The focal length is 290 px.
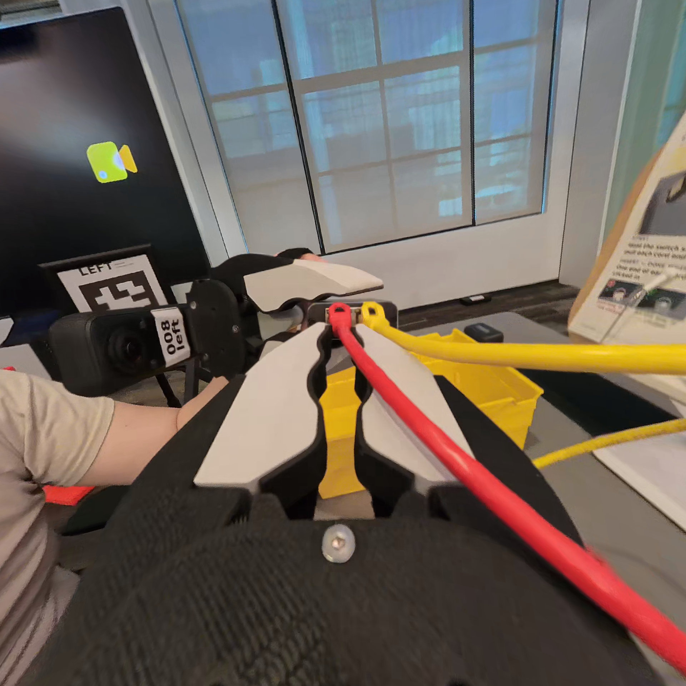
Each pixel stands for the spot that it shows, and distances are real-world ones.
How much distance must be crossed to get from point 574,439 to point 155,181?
1.607 meters

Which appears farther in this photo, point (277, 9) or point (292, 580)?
point (277, 9)

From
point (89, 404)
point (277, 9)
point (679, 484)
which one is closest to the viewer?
point (679, 484)

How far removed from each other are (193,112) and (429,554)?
3235 millimetres

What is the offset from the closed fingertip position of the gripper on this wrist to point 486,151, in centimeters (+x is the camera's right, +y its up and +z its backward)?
(135.5, 179.9, -257.1)

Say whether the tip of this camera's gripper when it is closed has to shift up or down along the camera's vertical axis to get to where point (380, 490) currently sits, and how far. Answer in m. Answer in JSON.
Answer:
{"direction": "down", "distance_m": 0.044}

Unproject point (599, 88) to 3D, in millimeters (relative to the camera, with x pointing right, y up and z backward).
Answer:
(2095, 2078, -2352)

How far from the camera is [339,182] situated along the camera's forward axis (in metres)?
2.683

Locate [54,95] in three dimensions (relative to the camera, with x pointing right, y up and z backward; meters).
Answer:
(-1.083, 0.929, -1.082)

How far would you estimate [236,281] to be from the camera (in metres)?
0.198

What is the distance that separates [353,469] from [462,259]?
3.091 meters

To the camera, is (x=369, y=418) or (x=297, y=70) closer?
(x=369, y=418)

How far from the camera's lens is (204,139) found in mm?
2416

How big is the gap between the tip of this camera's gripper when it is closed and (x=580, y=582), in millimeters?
116

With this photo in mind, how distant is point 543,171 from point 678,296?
346.9 cm

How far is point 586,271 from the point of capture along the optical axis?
278.5 centimetres

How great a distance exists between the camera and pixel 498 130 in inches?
104.81

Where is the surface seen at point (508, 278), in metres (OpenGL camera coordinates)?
(1.785, 0.693, -3.109)

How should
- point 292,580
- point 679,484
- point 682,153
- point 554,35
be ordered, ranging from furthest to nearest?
point 554,35 → point 679,484 → point 682,153 → point 292,580

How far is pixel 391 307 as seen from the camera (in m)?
0.170

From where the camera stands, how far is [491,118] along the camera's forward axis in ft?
8.603

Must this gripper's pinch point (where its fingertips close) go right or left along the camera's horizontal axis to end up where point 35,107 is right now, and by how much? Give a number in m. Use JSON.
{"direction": "left", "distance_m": 1.162}

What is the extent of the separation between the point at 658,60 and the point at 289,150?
2.940 meters

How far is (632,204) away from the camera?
30.6 centimetres

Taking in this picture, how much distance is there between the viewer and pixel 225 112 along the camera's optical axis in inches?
94.92

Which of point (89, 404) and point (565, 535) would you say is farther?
point (89, 404)

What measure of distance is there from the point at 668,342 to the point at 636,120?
3.545 m
